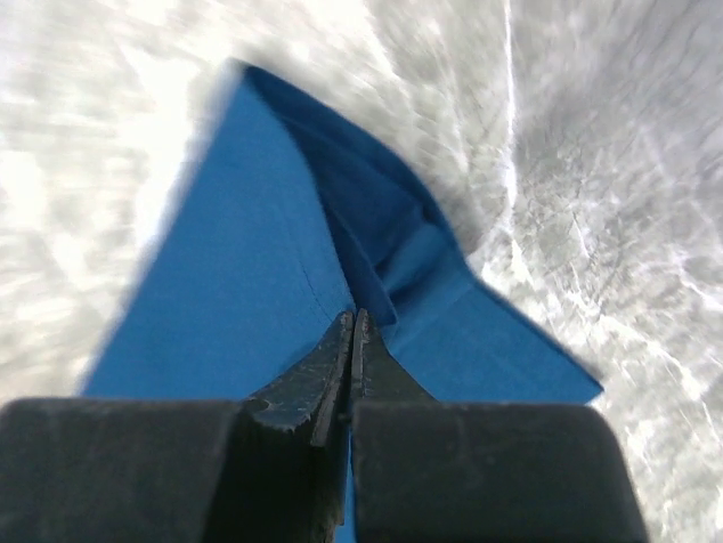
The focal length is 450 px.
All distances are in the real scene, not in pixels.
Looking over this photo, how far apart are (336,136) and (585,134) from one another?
11.1 cm

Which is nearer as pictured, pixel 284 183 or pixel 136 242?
pixel 284 183

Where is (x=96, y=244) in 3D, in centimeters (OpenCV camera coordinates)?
(-15.9, -1.6, 27.0)

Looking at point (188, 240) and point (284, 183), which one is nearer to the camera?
point (284, 183)

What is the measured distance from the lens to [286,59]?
21.0cm

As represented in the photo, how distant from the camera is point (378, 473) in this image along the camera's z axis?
3.1 cm

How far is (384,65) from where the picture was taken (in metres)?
0.201

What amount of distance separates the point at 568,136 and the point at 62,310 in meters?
0.315

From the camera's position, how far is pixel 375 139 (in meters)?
0.212

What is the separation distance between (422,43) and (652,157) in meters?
0.111

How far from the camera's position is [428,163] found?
0.692ft

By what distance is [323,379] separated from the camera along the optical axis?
9.0 cm

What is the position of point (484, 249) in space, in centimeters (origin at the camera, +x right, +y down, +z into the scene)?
(6.0, -1.1, 21.8)

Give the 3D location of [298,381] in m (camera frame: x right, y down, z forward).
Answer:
(-0.012, 0.022, 0.089)

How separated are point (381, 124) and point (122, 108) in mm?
140

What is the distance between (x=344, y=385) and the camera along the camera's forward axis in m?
0.093

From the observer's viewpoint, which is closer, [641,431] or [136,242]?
[641,431]

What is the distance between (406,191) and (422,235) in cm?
2.3

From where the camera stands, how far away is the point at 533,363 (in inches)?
8.98

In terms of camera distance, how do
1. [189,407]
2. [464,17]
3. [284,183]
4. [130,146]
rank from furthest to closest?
[130,146]
[284,183]
[464,17]
[189,407]

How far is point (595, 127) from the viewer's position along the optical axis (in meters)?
0.189

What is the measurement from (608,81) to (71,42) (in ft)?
0.856

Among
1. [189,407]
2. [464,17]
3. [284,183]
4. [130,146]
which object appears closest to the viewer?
[189,407]
